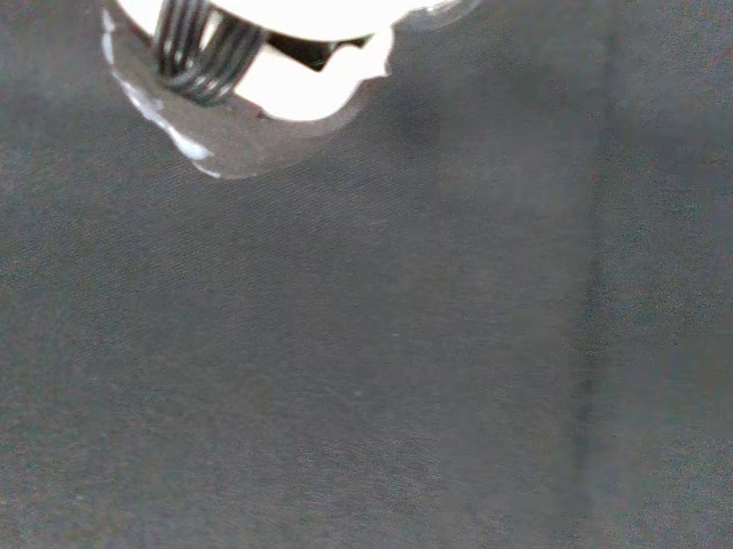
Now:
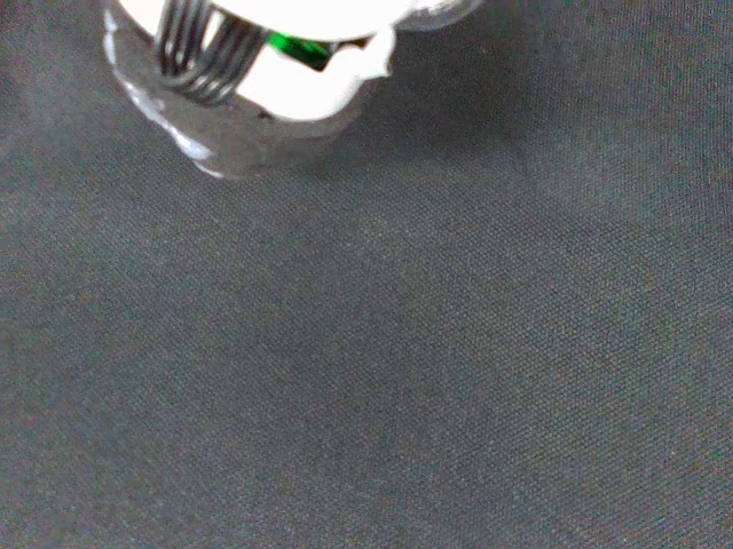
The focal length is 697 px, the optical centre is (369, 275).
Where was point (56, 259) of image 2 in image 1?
out of view
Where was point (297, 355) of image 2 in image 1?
[122, 262]
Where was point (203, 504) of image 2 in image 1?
[46, 370]
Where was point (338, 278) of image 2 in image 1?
[157, 204]
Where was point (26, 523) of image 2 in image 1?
out of view
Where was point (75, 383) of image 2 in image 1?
out of view
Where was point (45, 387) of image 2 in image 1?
out of view
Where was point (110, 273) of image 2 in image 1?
out of view
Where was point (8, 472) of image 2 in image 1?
out of view
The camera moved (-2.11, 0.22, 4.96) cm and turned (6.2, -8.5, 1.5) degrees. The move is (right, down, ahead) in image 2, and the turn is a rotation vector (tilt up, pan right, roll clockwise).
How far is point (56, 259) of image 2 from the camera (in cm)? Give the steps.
In image 1: out of view, so can't triangulate
Depth by eye ≈ 13.9 cm
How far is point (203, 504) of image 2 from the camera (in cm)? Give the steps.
In image 1: (46, 370)
Lens distortion: small
With the camera's turn undone = (46, 370) rotated by (-6.2, 8.5, -1.5) degrees = (163, 448)
Disparity in y = 448 - 504 = -56 px
Pixels from centre = 448 - 275 = 173 px
Depth = (focal length · move down - pixels from centre · move ahead) / disparity = (697 · 0.22 - 173 · 4.96) / (-56) = (153.34 - 858.08) / (-56) = -704.74 / (-56) = 12.6 cm
